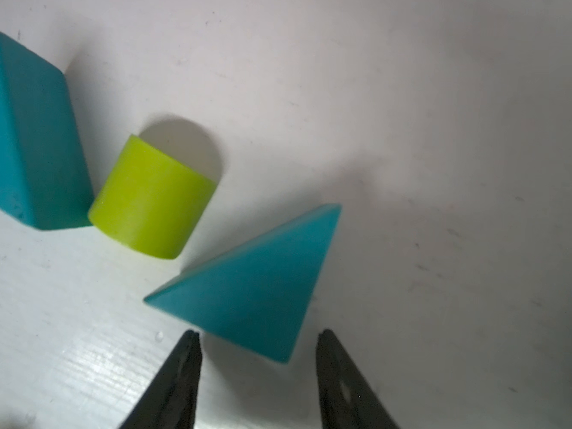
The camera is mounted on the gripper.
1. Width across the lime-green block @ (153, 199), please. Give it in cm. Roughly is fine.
3
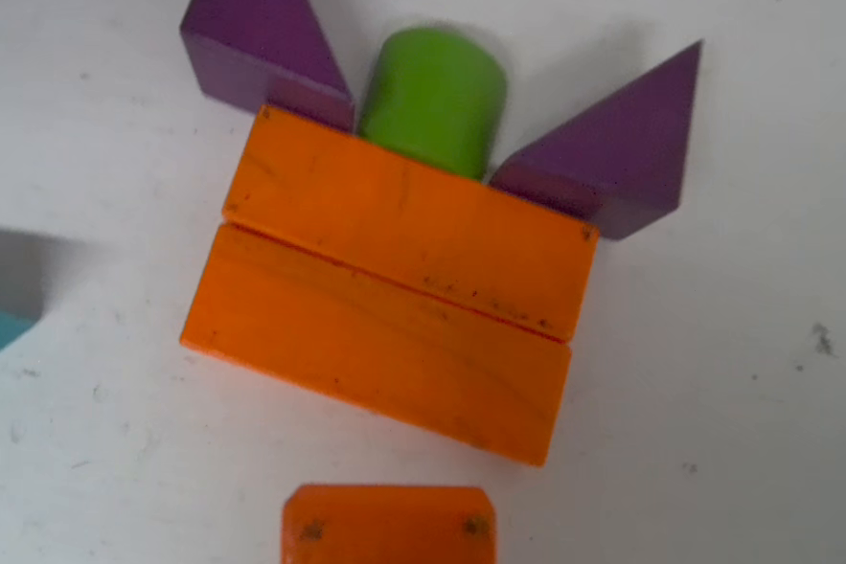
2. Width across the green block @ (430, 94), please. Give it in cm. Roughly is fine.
3
